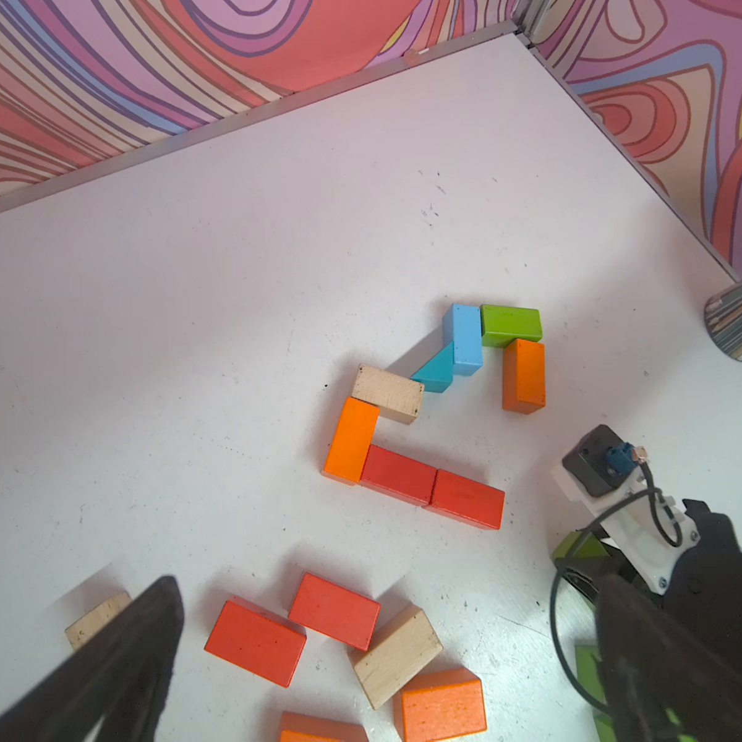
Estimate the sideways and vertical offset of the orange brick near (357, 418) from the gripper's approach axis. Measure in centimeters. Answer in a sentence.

Move 2.0 cm to the left and 10.0 cm down.

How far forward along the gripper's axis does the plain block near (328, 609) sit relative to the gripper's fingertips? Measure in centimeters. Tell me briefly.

12.2 cm in the pointing direction.

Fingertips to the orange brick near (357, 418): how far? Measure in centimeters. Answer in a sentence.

I'd put it at 24.1 cm.

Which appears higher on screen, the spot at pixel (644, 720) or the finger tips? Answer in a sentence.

The finger tips are higher in the picture.

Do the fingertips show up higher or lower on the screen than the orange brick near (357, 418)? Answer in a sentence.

The fingertips are lower in the image.

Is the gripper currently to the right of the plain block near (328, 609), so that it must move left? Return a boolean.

true

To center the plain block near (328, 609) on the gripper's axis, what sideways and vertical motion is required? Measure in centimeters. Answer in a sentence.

The in-plane displacement from the gripper axis to the plain block near (328, 609) amounts to 3.7 cm to the left and 18.4 cm down.

